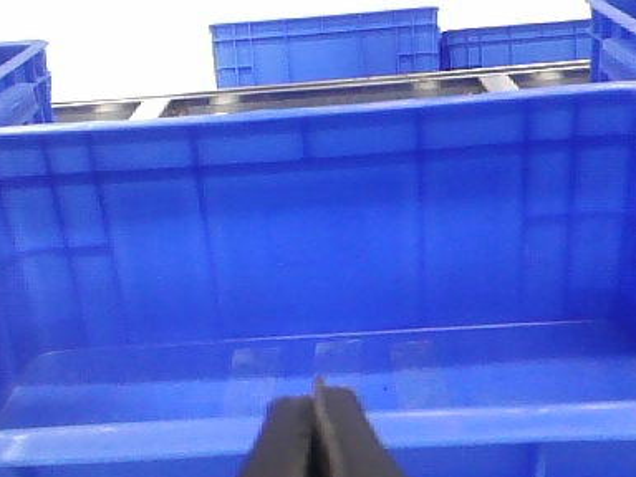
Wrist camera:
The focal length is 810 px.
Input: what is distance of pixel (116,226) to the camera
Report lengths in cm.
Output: About 52.6 cm
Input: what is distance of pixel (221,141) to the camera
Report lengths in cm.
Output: About 50.2 cm
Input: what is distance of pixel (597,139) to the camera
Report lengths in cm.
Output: About 50.2 cm
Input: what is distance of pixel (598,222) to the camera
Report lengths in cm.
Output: About 52.3 cm
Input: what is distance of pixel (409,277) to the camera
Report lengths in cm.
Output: About 53.8 cm
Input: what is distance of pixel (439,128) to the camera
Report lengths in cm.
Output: About 49.8 cm
